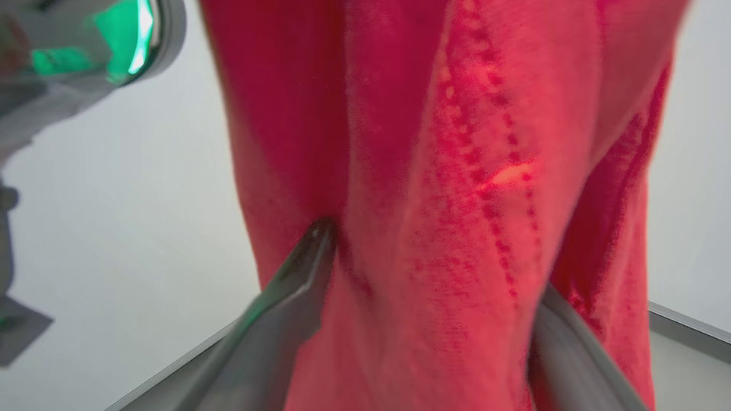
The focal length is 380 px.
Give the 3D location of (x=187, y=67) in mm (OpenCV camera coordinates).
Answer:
(-219, -170, 473)

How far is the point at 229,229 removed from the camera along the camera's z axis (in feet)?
1.939

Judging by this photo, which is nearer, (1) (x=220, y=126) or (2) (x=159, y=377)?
(1) (x=220, y=126)

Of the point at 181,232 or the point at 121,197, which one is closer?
the point at 121,197

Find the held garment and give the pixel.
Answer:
[441,156]

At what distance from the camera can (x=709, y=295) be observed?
1.679 feet

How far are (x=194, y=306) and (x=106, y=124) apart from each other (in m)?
0.296

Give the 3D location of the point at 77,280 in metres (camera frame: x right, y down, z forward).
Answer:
(-0.344, 0.090, 0.467)

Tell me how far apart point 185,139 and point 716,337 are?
83.5 centimetres

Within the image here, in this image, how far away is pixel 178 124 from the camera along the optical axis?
48.8 centimetres

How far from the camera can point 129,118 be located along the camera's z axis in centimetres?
44.7

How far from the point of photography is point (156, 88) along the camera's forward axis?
1.503ft

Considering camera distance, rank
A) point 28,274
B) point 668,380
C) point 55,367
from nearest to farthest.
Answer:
point 28,274, point 55,367, point 668,380

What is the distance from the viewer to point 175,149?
49.6cm

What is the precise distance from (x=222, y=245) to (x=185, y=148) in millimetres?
164

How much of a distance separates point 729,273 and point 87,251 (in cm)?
85.2

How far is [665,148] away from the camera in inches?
18.73

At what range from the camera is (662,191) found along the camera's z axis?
500 mm
